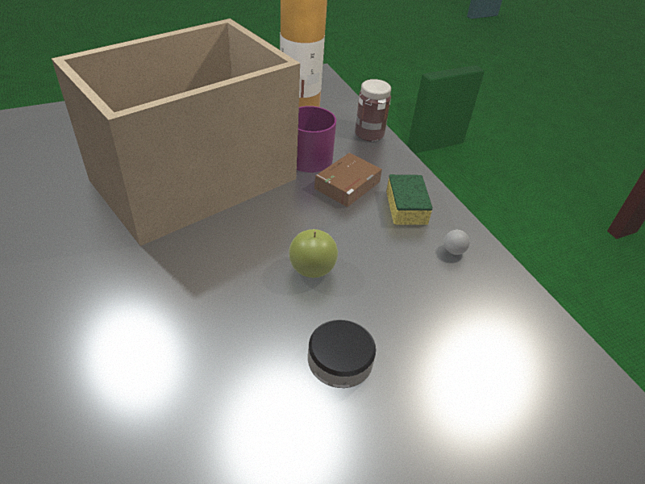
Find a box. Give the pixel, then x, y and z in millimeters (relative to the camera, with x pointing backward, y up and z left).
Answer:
(347,179), at (-905, 109, -44)

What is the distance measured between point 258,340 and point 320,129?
468 millimetres

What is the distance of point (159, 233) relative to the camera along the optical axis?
80.9cm

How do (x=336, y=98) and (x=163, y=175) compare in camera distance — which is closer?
(x=163, y=175)

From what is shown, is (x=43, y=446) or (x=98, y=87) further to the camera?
(x=98, y=87)

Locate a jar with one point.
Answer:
(372, 110)

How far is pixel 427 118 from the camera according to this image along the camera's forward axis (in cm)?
222.4

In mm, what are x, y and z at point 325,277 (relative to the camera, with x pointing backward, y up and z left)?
(-777, -54, -4)

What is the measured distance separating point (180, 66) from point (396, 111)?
185.9 centimetres

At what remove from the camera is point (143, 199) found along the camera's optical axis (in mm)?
752

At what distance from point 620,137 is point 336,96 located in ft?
6.559

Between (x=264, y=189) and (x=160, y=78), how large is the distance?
9.91 inches

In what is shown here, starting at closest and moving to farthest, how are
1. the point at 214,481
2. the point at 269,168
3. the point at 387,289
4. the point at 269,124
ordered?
the point at 214,481, the point at 387,289, the point at 269,124, the point at 269,168

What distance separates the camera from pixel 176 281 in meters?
0.752

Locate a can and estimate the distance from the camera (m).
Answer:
[341, 353], 0.641 m

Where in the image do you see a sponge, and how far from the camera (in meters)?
[409,199], 0.863 meters

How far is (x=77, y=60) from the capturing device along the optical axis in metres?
0.765

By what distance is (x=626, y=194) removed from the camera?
7.279ft

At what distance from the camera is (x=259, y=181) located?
2.911 ft

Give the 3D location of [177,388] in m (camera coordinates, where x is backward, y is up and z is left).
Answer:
(-0.631, -0.178, 0.176)

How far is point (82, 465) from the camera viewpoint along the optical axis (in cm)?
55.9
